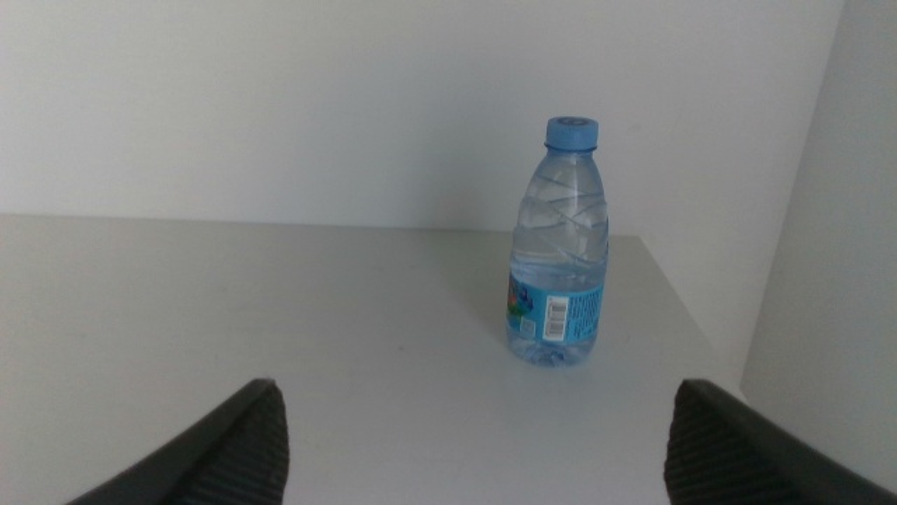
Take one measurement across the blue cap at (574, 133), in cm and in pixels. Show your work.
Real size ≈ 3.1 cm
Edge pixels: (547, 133), (597, 133)
Size in pixels = 597 − 547 = 50 px
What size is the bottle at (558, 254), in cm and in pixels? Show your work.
Real size ≈ 16.9 cm
Edge pixels: (546, 365), (575, 118)
Size in pixels = √((575 − 546)² + (365 − 118)²) = 249 px
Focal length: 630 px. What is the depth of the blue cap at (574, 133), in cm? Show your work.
Distance from the camera = focal length × real size ÷ size in pixels = 630 × 3.1 ÷ 50 = 39.1 cm
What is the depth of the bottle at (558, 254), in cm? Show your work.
Distance from the camera = focal length × real size ÷ size in pixels = 630 × 16.9 ÷ 249 = 42.8 cm
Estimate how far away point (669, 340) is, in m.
0.497
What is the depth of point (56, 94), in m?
0.595
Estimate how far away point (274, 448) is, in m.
0.109
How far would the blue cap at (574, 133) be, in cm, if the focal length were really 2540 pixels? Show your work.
Distance from the camera = focal length × real size ÷ size in pixels = 2540 × 3.1 ÷ 50 = 157.5 cm
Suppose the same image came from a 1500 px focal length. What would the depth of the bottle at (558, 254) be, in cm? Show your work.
Distance from the camera = focal length × real size ÷ size in pixels = 1500 × 16.9 ÷ 249 = 101.8 cm
